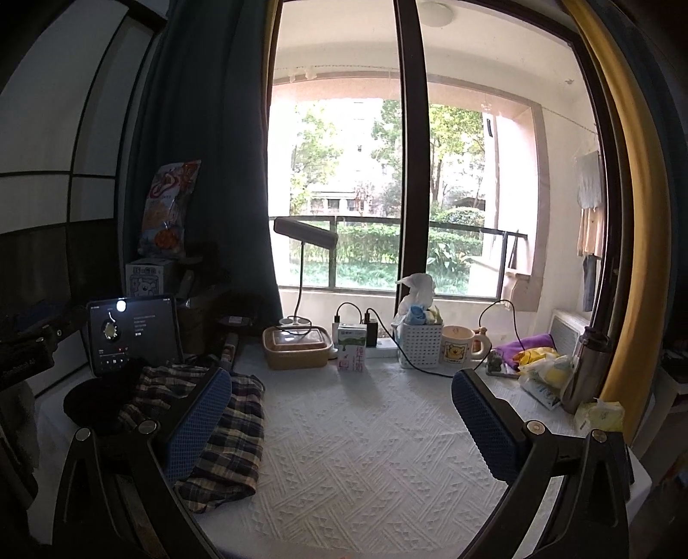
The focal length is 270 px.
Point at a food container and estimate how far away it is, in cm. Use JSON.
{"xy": [295, 346], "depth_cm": 59.5}
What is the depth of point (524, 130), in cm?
160.1
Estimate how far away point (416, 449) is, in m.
0.357
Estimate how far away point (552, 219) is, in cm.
167.9
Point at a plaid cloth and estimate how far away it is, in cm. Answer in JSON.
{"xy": [225, 472], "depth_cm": 26.1}
